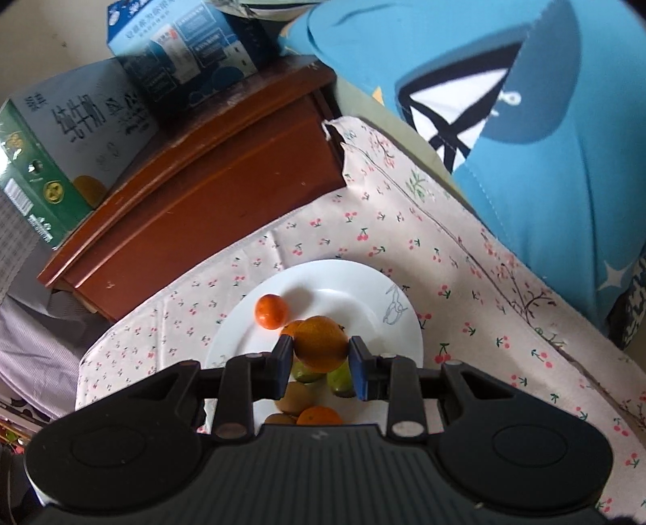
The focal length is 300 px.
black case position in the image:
not in the image
range to the orange at [321, 343]:
138 mm
the plate at [363, 291] camera distance:
260 mm
